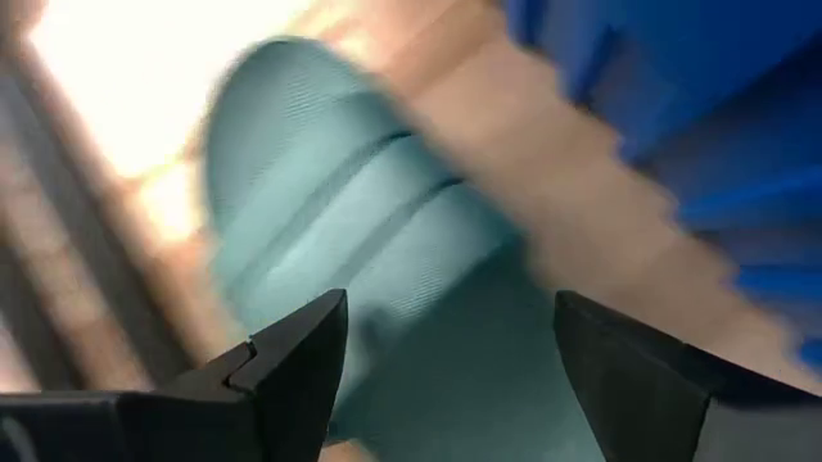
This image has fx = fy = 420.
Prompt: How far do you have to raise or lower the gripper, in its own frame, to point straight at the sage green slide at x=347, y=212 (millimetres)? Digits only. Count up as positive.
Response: 20

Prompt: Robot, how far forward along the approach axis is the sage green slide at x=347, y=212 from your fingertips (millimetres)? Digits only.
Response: 18

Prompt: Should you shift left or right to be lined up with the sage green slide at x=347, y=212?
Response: left

